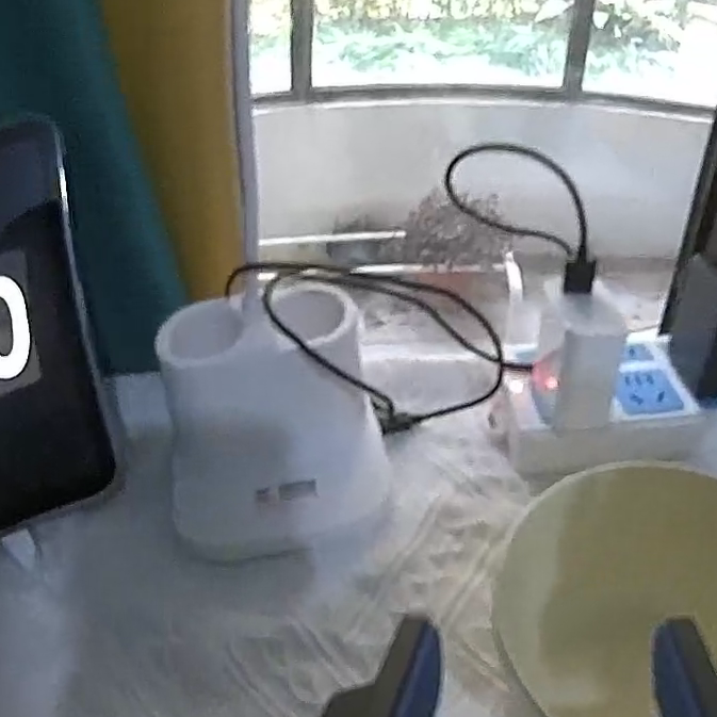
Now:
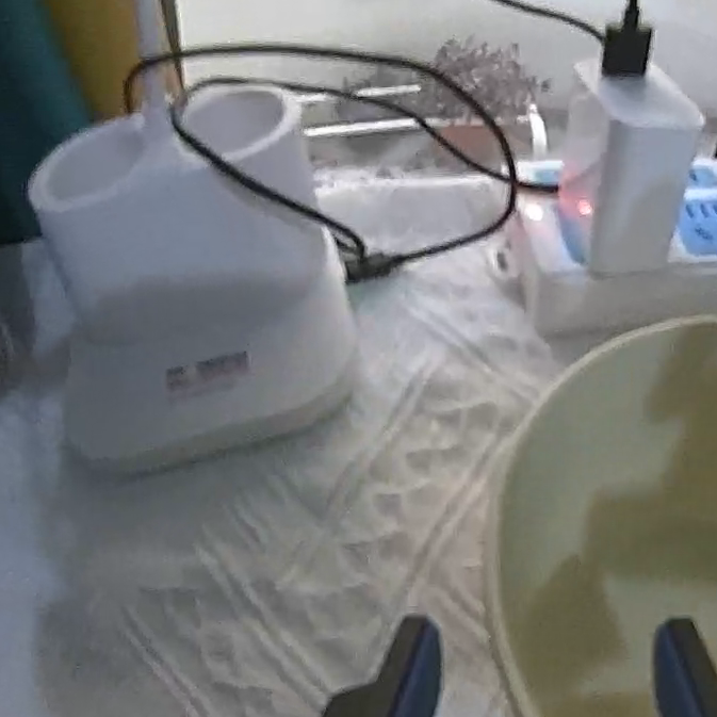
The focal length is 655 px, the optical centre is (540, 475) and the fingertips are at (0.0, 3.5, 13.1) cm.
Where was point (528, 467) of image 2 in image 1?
[514, 563]
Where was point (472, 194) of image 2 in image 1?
[469, 368]
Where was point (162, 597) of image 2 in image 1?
[258, 644]
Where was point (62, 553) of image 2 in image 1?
[171, 614]
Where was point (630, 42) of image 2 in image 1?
[581, 270]
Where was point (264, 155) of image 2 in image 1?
[334, 343]
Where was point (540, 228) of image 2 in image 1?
[519, 398]
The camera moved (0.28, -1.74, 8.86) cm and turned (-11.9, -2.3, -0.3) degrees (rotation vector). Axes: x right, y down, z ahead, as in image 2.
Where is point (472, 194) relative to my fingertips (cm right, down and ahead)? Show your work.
Match in image 1: (469, 368)
Lens distortion: too large to triangulate
Depth by eye ≈ 24.2 cm
Right of the camera ≈ -2.7 cm
Down from the camera ≈ -11.1 cm
Offset = (right, down, depth) - fingertips = (-2.7, -11.1, 24.2) - (0.0, 3.5, 13.1) = (-2.7, -14.6, 11.1) cm
Is that point where the fingertips would close? no
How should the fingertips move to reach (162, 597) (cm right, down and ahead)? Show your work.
Match in image 1: (258, 644)
Lens distortion: too large to triangulate
Depth by eye ≈ 15.4 cm
Right of the camera ≈ -10.3 cm
Down from the camera ≈ 3.3 cm
Offset = (right, down, depth) - fingertips = (-10.3, 3.3, 15.4) - (0.0, 3.5, 13.1) = (-10.3, -0.2, 2.3) cm
Is that point where the fingertips would close? no
